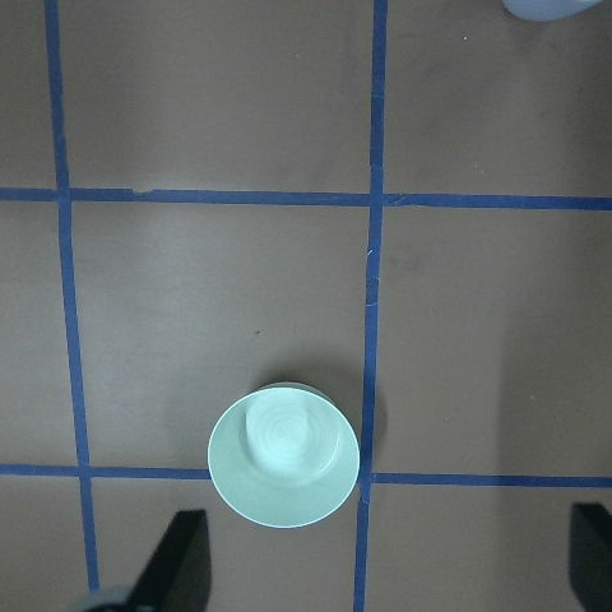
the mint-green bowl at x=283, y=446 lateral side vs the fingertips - Left.
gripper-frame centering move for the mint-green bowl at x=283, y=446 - Left: 6.4 cm and down: 9.6 cm.
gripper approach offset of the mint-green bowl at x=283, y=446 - 34.4 cm.
